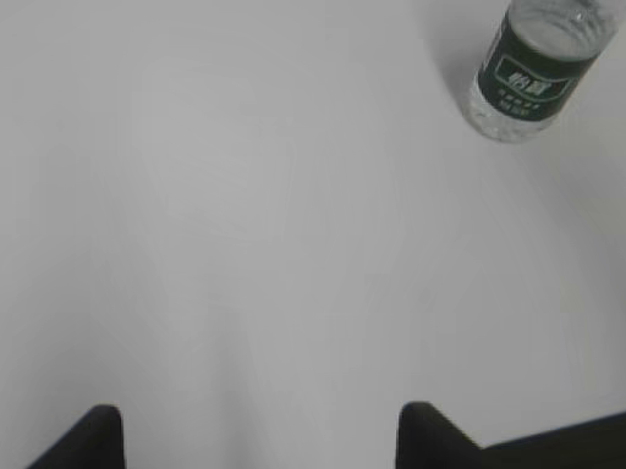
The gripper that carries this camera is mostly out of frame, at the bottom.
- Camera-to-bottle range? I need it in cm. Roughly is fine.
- ~35 cm
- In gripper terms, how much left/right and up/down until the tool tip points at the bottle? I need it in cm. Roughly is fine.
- 16 cm to the right, 6 cm up
